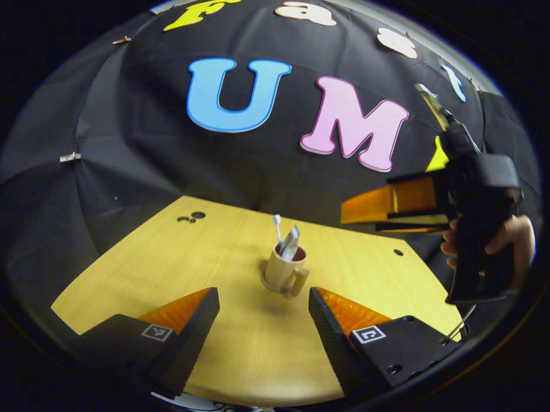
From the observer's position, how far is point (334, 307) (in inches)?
4.26

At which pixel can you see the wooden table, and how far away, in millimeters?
(222, 246), 491 millimeters

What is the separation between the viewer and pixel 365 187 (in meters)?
0.63

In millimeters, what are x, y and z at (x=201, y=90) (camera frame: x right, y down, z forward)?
(-235, -439, 459)

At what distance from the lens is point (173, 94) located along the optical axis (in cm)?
45.6

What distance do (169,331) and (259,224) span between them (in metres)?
0.60

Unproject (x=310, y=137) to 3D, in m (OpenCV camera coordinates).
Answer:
(0.119, -0.255, 0.556)

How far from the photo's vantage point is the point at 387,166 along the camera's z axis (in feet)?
1.88

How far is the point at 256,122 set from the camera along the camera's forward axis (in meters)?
0.53

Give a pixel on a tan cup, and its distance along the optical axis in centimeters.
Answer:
[281,272], 35.0 centimeters

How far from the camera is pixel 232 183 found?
2.210ft

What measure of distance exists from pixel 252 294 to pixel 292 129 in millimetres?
545

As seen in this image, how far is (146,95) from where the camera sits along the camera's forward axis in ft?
1.42

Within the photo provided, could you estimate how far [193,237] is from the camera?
49.3 centimetres

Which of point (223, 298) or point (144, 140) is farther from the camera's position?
point (144, 140)

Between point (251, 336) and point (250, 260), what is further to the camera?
point (250, 260)

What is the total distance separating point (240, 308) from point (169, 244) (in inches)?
10.89

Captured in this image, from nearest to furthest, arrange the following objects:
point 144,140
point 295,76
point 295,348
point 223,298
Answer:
point 295,348
point 223,298
point 295,76
point 144,140

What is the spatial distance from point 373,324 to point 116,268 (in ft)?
1.57
